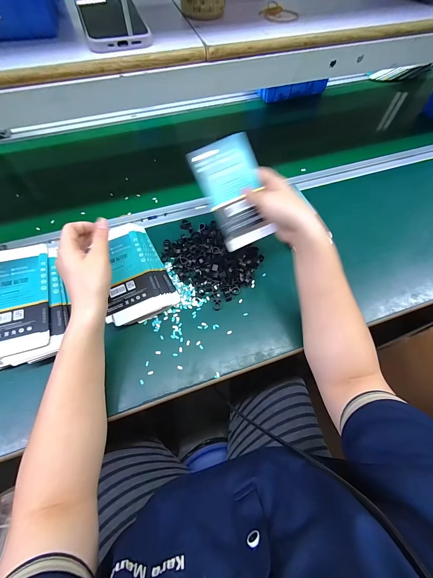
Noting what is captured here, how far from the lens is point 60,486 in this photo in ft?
0.86

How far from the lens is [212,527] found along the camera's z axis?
23.3 cm

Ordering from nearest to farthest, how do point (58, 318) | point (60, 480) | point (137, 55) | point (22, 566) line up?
1. point (22, 566)
2. point (60, 480)
3. point (137, 55)
4. point (58, 318)

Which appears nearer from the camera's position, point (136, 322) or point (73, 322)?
point (73, 322)

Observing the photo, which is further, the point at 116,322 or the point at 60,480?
the point at 116,322

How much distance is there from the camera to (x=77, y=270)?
0.30 m

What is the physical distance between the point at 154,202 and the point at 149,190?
32mm

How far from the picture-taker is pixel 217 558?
0.670 feet

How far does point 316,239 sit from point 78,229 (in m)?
0.31

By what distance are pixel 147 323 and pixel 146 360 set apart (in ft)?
0.18

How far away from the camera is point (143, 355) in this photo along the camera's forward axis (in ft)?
1.23

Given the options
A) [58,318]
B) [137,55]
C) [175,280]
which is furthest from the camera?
[175,280]

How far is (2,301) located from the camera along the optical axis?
1.193ft

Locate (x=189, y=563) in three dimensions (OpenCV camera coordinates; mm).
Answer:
(-22, 222, 206)

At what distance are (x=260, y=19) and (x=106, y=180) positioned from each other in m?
0.37

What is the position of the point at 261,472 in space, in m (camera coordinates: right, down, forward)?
(0.049, 0.199, 0.276)

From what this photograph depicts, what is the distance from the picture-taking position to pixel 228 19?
35.8cm

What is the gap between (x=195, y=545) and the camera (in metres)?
0.22

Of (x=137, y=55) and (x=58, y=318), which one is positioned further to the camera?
(x=58, y=318)

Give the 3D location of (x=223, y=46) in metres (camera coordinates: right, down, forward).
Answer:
(0.009, -0.302, 0.317)

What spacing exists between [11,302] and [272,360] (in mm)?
385

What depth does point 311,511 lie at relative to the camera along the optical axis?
21.6cm

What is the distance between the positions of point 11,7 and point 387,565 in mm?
594
